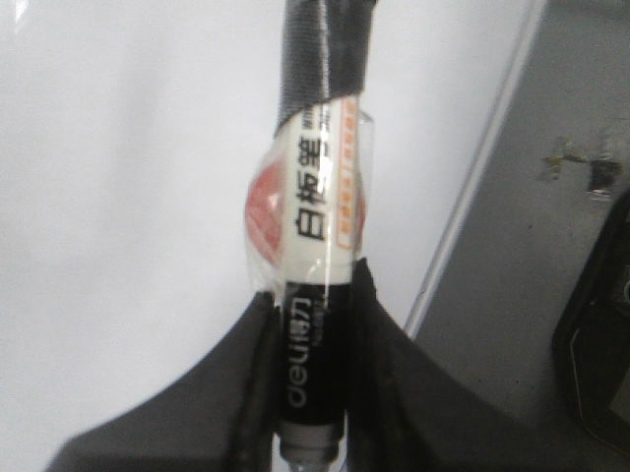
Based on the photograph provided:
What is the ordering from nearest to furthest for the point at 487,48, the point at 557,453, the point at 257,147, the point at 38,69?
the point at 557,453, the point at 38,69, the point at 257,147, the point at 487,48

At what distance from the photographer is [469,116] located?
0.370 meters

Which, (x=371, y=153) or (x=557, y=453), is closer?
(x=557, y=453)

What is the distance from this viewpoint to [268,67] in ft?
0.901

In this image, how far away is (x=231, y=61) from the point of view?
10.35 inches

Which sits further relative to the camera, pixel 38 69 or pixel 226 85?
pixel 226 85

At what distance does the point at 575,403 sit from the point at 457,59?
789mm

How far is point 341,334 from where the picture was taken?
0.345ft

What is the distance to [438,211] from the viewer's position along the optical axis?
383 mm

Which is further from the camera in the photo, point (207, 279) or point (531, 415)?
point (531, 415)

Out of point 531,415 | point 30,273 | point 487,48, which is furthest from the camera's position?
point 531,415

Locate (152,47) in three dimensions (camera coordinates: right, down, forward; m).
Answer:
(-0.081, -0.083, 0.241)

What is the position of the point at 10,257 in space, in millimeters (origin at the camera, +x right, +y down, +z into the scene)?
(-148, 21, 236)

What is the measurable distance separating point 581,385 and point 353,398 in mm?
916

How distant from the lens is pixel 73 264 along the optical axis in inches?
9.94

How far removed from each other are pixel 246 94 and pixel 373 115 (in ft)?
0.305

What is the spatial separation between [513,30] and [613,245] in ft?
2.183

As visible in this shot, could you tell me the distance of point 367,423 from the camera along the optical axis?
0.089m

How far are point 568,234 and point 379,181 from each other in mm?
782

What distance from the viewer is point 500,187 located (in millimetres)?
1024

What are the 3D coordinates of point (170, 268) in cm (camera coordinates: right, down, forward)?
(-8.4, 3.2, 28.0)

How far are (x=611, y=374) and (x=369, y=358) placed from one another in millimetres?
878

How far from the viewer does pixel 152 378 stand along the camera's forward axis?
29.7 centimetres
